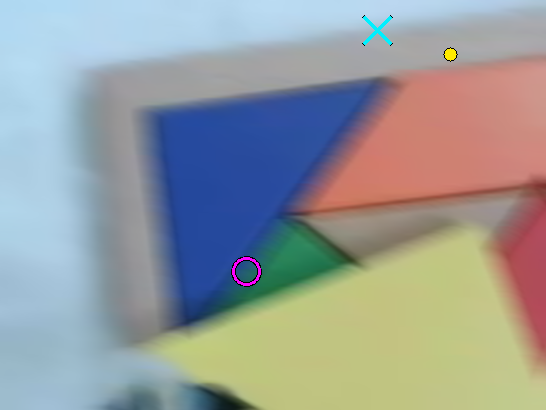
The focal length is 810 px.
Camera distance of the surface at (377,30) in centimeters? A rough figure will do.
Around 16 cm.
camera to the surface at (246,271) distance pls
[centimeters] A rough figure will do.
Around 15 cm.
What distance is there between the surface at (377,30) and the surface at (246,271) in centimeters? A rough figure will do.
Around 5 cm.
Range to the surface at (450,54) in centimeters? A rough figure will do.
Around 16 cm.
